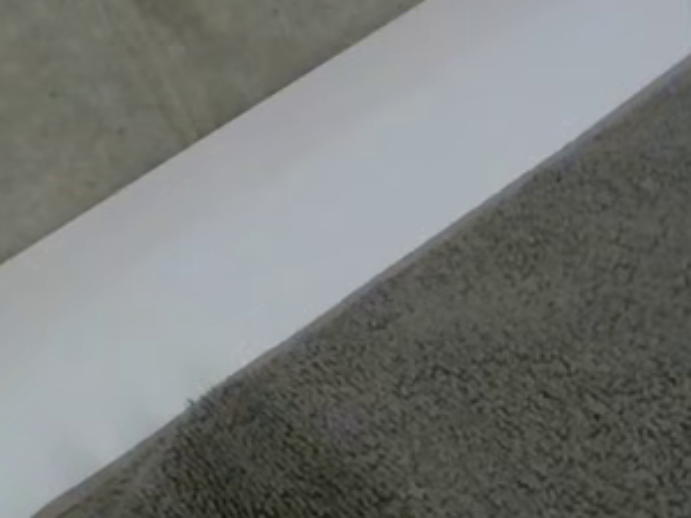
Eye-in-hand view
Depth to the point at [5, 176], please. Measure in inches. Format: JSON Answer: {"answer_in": 24.5}
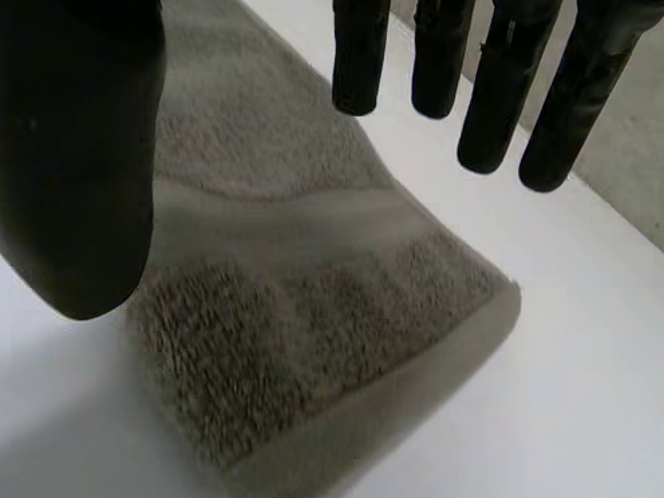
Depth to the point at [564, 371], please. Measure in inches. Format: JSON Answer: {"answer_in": 14.7}
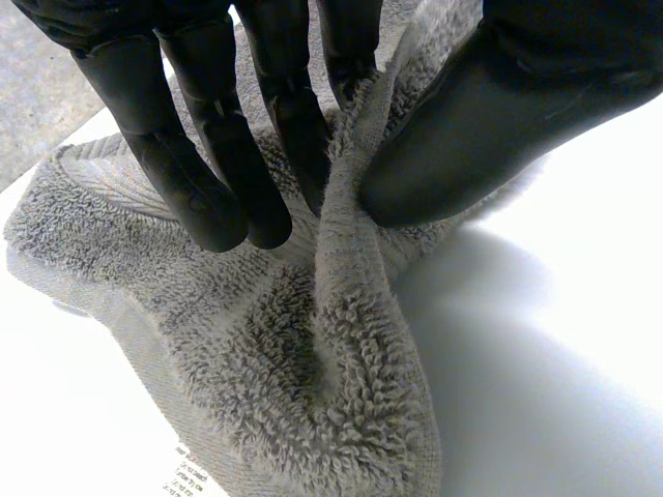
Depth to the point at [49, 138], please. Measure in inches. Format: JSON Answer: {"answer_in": 23.5}
